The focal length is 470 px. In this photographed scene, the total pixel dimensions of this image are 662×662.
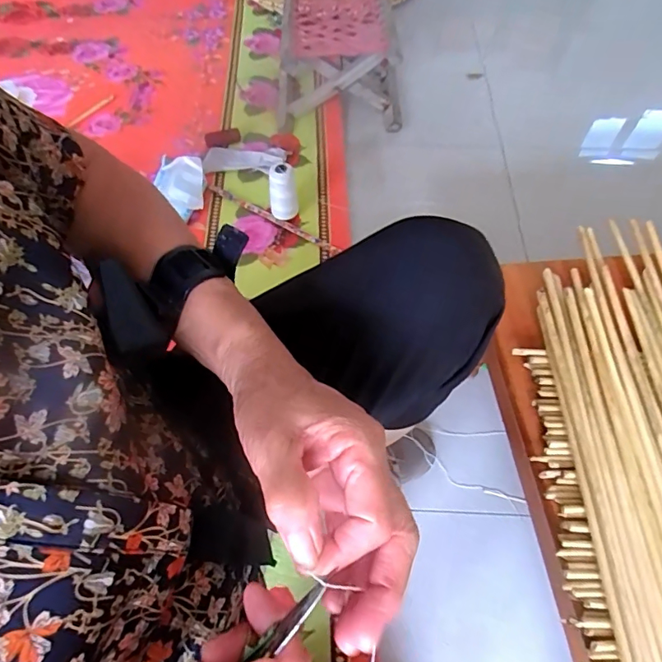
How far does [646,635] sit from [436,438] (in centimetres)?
36.1

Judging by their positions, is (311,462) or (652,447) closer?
(311,462)

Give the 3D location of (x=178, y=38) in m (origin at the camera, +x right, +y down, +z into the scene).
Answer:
(-0.388, -0.743, 1.202)

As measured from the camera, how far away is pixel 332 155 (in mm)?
1008

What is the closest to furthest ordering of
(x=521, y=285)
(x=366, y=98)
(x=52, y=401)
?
1. (x=52, y=401)
2. (x=521, y=285)
3. (x=366, y=98)

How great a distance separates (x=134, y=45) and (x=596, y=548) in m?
1.42

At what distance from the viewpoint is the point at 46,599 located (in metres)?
0.19

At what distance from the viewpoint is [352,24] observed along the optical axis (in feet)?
3.11

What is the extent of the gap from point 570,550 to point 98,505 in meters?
0.41

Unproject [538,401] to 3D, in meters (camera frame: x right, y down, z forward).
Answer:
(0.222, 0.076, 0.513)

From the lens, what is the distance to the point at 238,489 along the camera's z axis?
373 millimetres

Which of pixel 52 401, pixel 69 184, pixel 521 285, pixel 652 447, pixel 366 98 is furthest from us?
pixel 366 98

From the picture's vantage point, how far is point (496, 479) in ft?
2.30

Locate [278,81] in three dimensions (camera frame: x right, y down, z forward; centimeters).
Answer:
(-12.3, -58.2, 110.7)

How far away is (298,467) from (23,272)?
0.520 ft

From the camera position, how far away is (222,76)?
1150 mm

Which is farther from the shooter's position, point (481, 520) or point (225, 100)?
point (225, 100)

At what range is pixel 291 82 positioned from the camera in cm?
109.8

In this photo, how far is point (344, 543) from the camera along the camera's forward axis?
0.22 meters

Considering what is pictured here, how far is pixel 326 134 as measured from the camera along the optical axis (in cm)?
103.5

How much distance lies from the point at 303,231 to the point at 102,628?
785 millimetres

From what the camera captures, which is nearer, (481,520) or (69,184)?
(69,184)

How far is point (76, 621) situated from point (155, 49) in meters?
1.35
